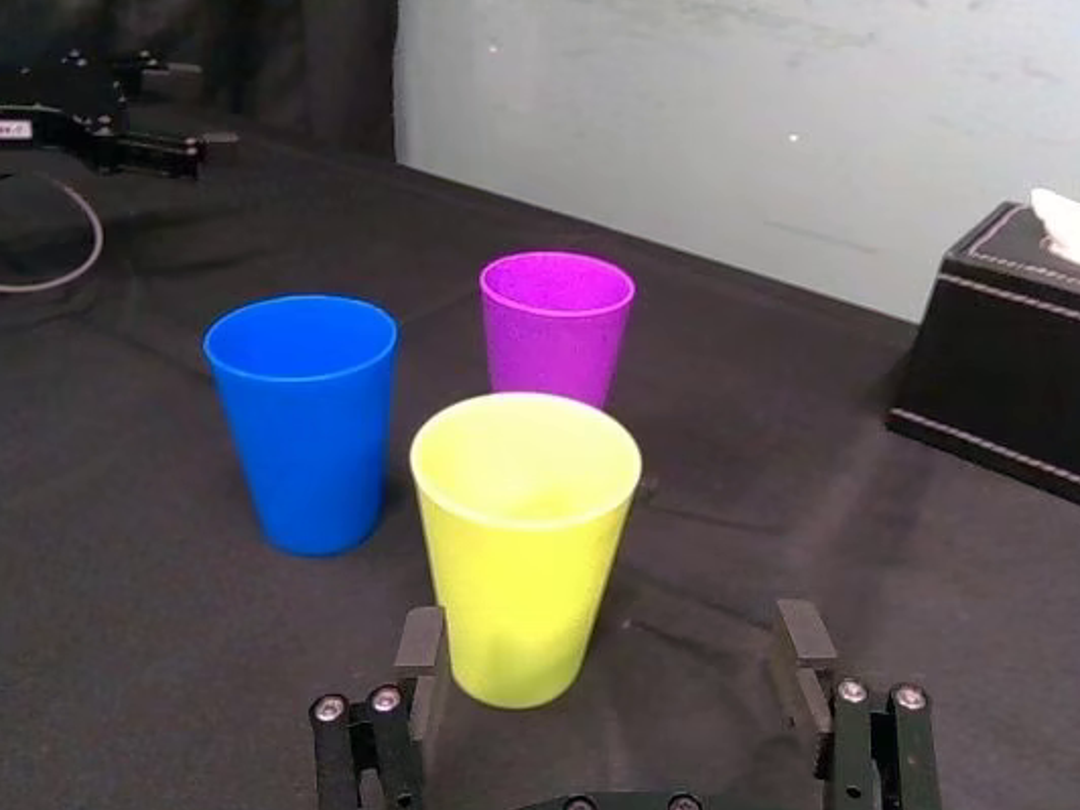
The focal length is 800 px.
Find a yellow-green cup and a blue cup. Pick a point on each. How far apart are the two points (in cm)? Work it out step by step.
Yellow-green cup: pixel (522, 545), depth ~ 19.9 cm
Blue cup: pixel (305, 419), depth ~ 25.7 cm
Gap in the image plane ~ 7.8 cm
Depth gap = 25.7 - 19.9 = 5.8 cm
Distance = sqrt(gap in the image plane**2 + depth gap**2) = sqrt(7.8**2 + 5.8**2) = 9.7 cm
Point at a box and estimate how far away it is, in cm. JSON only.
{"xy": [1070, 396], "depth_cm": 34.8}
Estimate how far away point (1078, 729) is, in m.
0.26
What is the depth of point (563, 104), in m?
0.94
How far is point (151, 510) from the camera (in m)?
0.31
